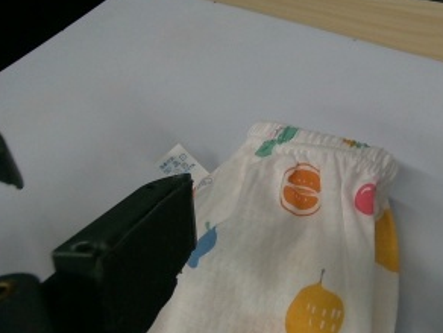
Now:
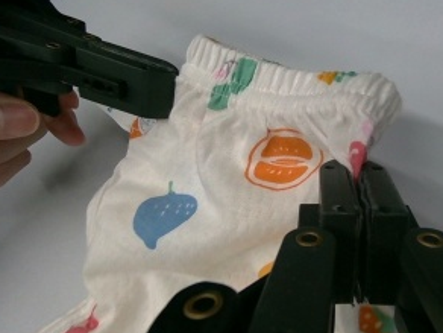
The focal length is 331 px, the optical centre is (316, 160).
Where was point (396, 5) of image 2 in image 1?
[398, 78]
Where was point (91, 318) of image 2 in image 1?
out of view
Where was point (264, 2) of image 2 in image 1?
[276, 60]
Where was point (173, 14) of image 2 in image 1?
[187, 61]
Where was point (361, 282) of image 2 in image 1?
moved
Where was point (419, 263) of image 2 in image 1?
on the gripper
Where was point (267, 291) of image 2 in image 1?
on the gripper
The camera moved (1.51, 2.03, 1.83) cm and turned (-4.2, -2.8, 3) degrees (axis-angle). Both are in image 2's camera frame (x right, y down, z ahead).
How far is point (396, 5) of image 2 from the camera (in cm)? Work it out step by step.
Same point in image 1: (398, 78)
Lens distortion: small
With the camera's turn undone = (398, 78) rotated by (4.2, 2.8, -3) degrees = (412, 46)
Shift in y = 46 - 5 = 41 px
Pixels from centre = 46 - 160 = -114 px
Depth = (focal length * move down - pixels from centre * move ahead) / shift = (331 * 2.03 - (-114) * 1.83) / 41 = (671.93 - (-208.62)) / 41 = 880.55 / 41 = 21.5 cm
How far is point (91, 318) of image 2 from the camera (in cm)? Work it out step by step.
Same point in image 1: out of view, so can't triangulate
Estimated depth ≈ 14.2 cm
